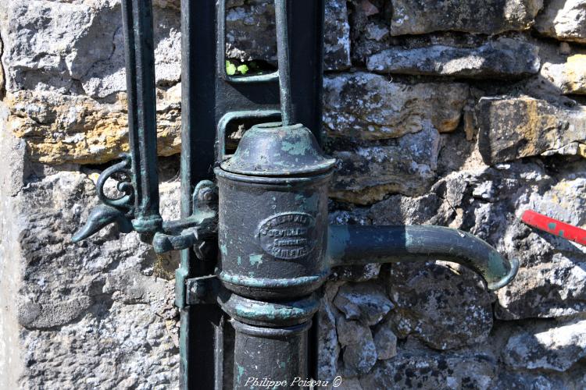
[request] What is the longest measurement of the dark metal pipe at (419,249)? Report lengths in feet. Roughly is fine. Write numbers in words.
[reply] one foot
[request] The limestone block at (84,126) is how far from the camera? Report lengths in feet. Roughly is fine. Write numbers in words.
[reply] five feet
[request] Report the depth value at the pump dome cap at (278,152). Report lengths in feet. Roughly is fine. Write numbers in words.
[reply] five feet
[request] Estimate the distance between the camera and the dark metal pipe at (419,249). Report lengths in feet. Roughly is fine. Write numbers in words.
[reply] five feet
